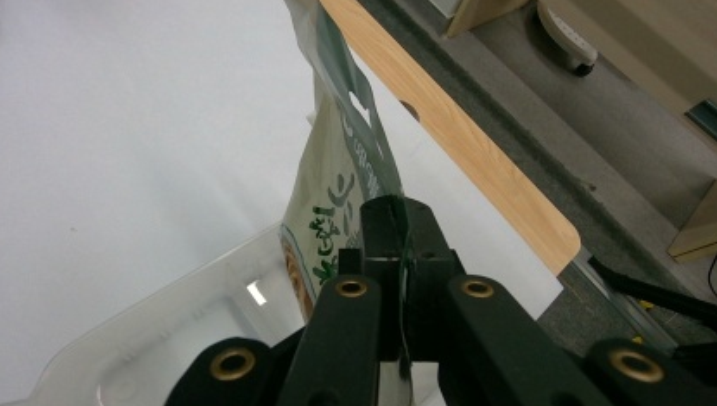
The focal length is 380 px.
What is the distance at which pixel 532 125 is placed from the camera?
56.61 inches

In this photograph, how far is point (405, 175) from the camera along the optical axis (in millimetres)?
387

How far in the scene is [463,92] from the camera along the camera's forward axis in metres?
1.430

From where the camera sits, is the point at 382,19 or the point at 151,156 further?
the point at 382,19

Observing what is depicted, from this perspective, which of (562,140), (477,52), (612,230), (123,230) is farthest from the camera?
(477,52)

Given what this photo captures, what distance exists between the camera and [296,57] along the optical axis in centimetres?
42.7

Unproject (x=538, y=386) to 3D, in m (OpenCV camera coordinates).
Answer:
(0.023, 0.024, 0.048)

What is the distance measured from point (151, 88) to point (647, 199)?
65.76 inches

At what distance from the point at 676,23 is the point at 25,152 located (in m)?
1.423

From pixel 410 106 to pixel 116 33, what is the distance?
0.326 metres

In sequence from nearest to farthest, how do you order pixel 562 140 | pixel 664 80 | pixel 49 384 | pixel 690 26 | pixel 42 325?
pixel 49 384 < pixel 42 325 < pixel 690 26 < pixel 664 80 < pixel 562 140

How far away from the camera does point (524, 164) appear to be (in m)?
1.333

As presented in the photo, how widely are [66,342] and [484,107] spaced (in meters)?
1.422

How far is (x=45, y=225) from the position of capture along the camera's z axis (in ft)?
0.924

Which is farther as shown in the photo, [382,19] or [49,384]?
[382,19]

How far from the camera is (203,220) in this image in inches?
12.34

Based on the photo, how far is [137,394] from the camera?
246mm

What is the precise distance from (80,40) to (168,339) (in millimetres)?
308

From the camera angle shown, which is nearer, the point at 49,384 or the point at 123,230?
the point at 49,384

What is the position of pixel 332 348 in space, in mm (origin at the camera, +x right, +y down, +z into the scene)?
(-4, 22, 56)

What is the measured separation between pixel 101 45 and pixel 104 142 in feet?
0.389

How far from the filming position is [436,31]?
1.564 meters

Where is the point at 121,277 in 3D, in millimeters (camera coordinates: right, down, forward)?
(-176, 55, 278)
